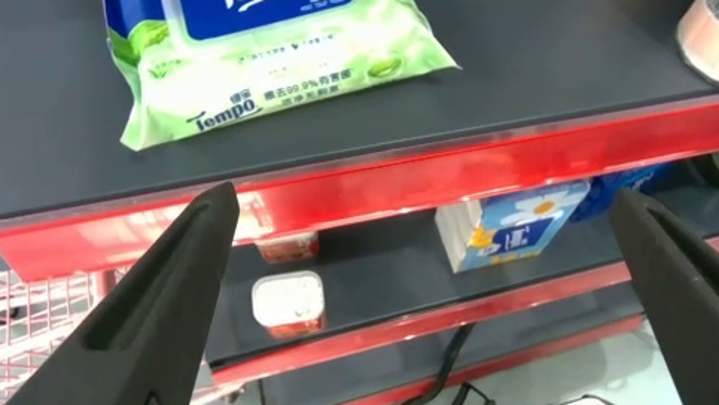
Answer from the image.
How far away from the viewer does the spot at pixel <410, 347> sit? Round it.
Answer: about 41 in
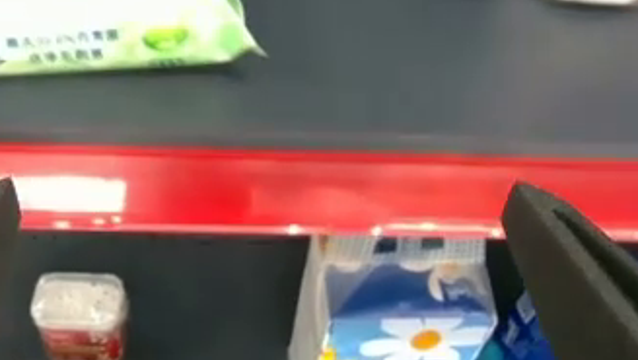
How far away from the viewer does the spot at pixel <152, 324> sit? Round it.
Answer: about 27 in
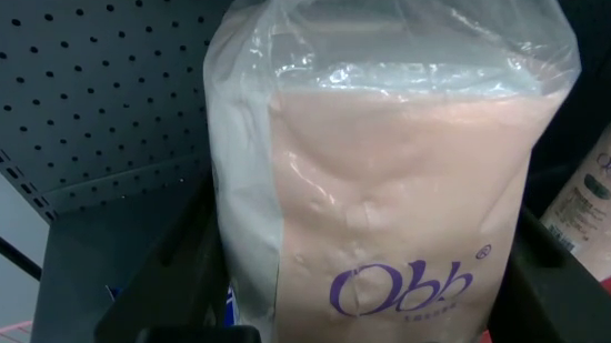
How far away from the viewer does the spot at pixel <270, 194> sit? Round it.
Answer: about 3 in
